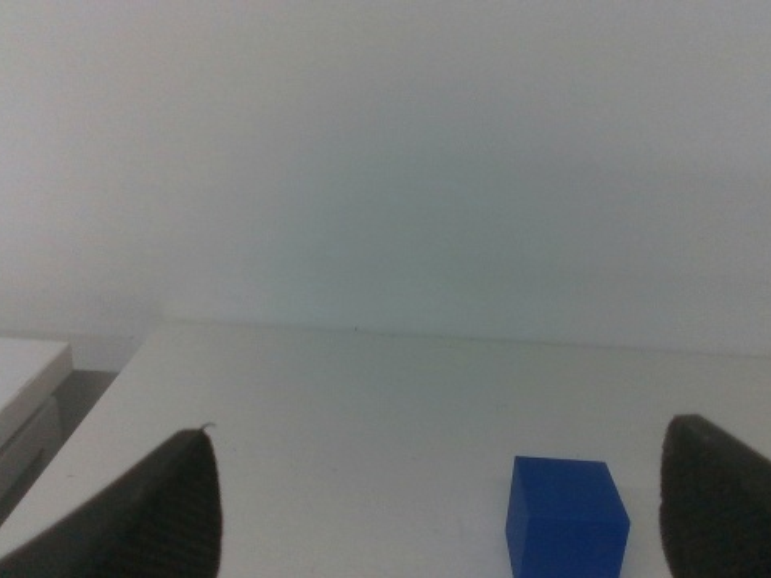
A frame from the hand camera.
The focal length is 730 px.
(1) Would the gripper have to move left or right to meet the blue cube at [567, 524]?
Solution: Right.
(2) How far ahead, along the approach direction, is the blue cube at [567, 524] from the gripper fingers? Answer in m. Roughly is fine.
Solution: 0.19 metres along the approach axis.
